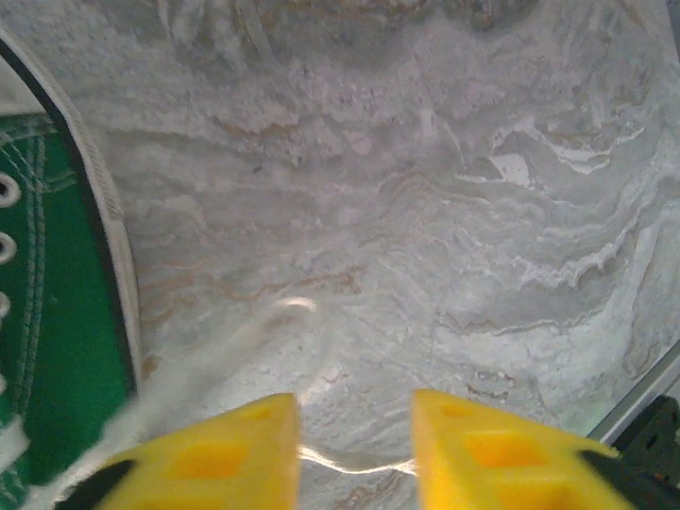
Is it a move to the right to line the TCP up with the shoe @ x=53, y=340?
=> No.
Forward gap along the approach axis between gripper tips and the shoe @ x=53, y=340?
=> About 1.4 inches along the axis.
